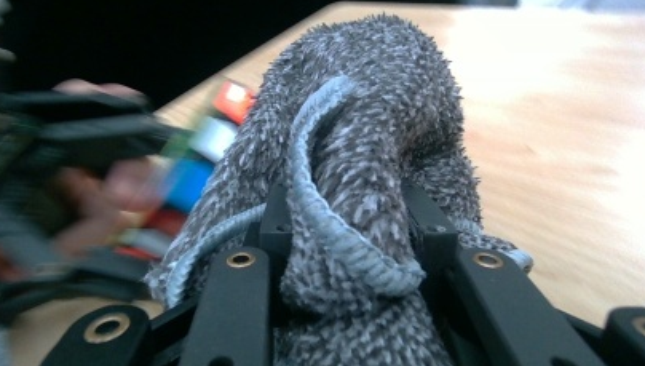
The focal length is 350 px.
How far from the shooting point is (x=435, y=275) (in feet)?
0.242

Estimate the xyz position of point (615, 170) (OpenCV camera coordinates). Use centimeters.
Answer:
(19.0, -0.8, 22.8)

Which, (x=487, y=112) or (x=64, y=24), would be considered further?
(x=64, y=24)

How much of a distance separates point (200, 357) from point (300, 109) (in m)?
0.062

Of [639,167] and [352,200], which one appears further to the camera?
[639,167]

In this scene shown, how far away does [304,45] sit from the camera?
4.44 inches

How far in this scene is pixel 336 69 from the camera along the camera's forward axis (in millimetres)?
96

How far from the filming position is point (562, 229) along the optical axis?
206mm

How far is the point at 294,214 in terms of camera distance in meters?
0.076

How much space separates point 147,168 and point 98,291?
0.231 ft

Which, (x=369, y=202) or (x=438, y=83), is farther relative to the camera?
(x=438, y=83)

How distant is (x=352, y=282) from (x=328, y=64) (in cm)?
6.2

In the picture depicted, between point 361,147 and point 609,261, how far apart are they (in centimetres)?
18.8

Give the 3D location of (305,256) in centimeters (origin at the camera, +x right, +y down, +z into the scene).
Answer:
(-0.3, 1.4, 6.8)

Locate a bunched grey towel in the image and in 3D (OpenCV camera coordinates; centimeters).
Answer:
(361, 160), at (0.8, -0.5, 7.5)

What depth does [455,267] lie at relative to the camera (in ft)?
0.233

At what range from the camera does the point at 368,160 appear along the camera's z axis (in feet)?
0.245

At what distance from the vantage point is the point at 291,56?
0.112 m
